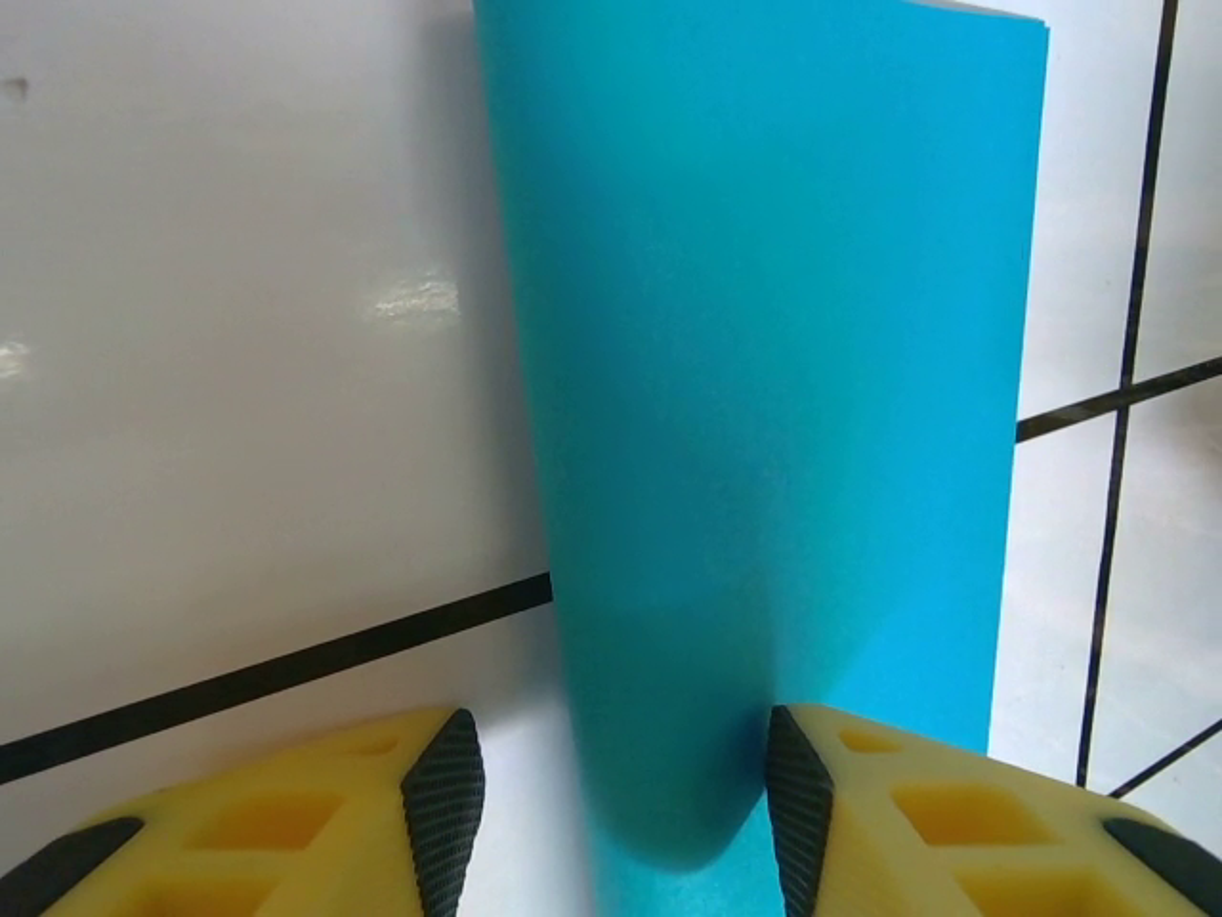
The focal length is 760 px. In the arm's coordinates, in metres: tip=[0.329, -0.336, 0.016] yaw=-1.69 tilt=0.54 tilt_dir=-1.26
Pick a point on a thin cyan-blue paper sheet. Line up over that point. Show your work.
Thin cyan-blue paper sheet: pixel (770, 201)
Spot straight below the gripper: (618, 738)
Offset right in the picture ≈ 0.021 m
Offset up in the picture ≈ 0.064 m
Picture right, in the arm's axes = (cos(yaw), sin(yaw)) = (cos(-1.69), sin(-1.69)) = (-0.119, -0.993)
Picture up, in the arm's axes = (-sin(yaw), cos(yaw)) = (0.993, -0.119)
Move = offset right * picture right + offset up * picture up = 0.021 * (-0.119, -0.993) + 0.064 * (0.993, -0.119) = (0.061, -0.028) m
Target = tip + move = (0.329, -0.336) + (0.061, -0.028) = (0.390, -0.364) m
Length of the move = sqrt(0.061^2 + (-0.028)^2) = 0.067 m
Lined up before the move (within 0.02 m)? 0.067 >= 0.02, so no
